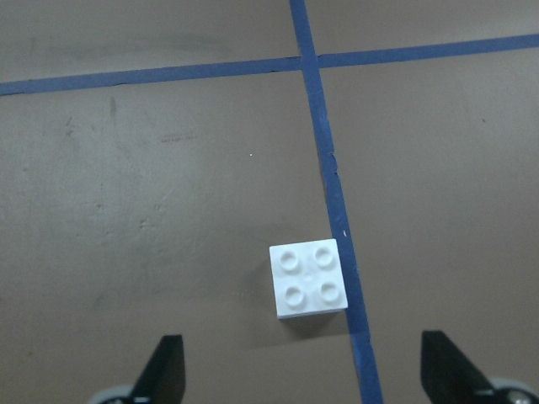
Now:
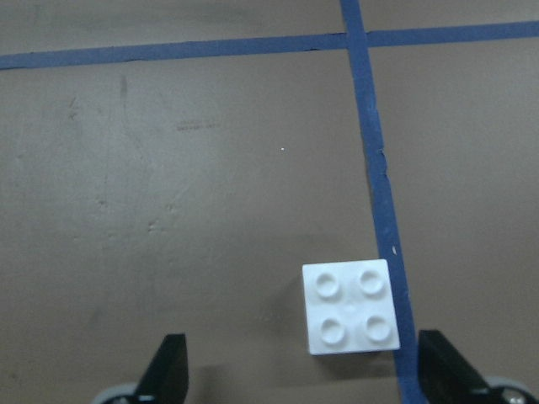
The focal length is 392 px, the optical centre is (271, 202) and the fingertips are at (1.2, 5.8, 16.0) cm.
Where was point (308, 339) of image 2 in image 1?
[276, 304]
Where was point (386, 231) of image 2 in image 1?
[338, 218]
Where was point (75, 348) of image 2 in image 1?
[81, 327]
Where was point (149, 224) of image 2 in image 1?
[141, 221]
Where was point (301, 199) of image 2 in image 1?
[267, 195]
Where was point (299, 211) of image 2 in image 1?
[266, 205]
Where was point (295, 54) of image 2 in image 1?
[258, 75]
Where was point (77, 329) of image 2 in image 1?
[83, 311]
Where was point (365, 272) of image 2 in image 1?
[318, 249]
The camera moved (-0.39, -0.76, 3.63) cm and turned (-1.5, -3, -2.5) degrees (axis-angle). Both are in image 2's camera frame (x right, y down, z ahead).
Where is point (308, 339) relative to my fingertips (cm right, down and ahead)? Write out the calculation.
In image 1: (276, 304)
Lens distortion: small
With the camera's turn undone = (276, 304) rotated by (1.5, 3, 2.5) degrees = (292, 294)
Disparity in y = 294 - 339 = -45 px
Pixels from centre = 294 - 202 = 92 px
Depth = (focal length * move down - pixels from centre * move ahead) / disparity = (392 * (-0.76) - 92 * 3.63) / (-45) = (-297.92 - 333.96) / (-45) = -631.88 / (-45) = 14.0 cm
Right of the camera = (x - centre x) * depth / focal length = (308 - 271) * 14.0 / 392 = 1.3 cm
Down from the camera = (y - centre y) * depth / focal length = (339 - 202) * 14.0 / 392 = 4.9 cm
Offset = (right, down, depth) - fingertips = (1.3, 4.9, 14.0) - (1.2, 5.8, 16.0) = (0.1, -0.9, -2.0) cm
Between the fingers? maybe
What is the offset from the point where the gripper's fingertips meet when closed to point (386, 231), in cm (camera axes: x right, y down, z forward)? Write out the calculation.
In image 1: (338, 218)
Lens distortion: small
With the camera's turn undone = (338, 218) rotated by (1.5, 3, 2.5) degrees = (359, 211)
Disparity in x = 359 - 386 = -27 px
Pixels from centre = 359 - 271 = 88 px
Depth = (focal length * move right - pixels from centre * move ahead) / disparity = (392 * (-0.39) - 88 * 3.63) / (-27) = (-152.88 - 319.44) / (-27) = -472.32 / (-27) = 17.5 cm
Right of the camera = (x - centre x) * depth / focal length = (386 - 271) * 17.5 / 392 = 5.1 cm
Down from the camera = (y - centre y) * depth / focal length = (231 - 202) * 17.5 / 392 = 1.3 cm
Offset = (right, down, depth) - fingertips = (5.1, 1.3, 17.5) - (1.2, 5.8, 16.0) = (3.9, -4.5, 1.5) cm
Between the fingers? no
